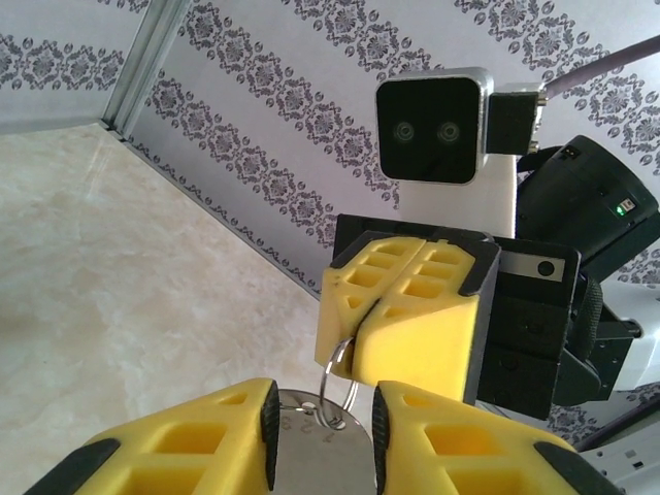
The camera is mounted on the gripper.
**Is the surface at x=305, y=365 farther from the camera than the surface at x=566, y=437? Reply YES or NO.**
NO.

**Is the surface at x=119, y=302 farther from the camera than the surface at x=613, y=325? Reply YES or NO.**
YES.

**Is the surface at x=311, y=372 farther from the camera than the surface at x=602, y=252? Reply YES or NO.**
YES.

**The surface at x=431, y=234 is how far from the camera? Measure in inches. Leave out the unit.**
6.6

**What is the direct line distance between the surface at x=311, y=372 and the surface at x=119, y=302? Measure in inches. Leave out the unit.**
9.5

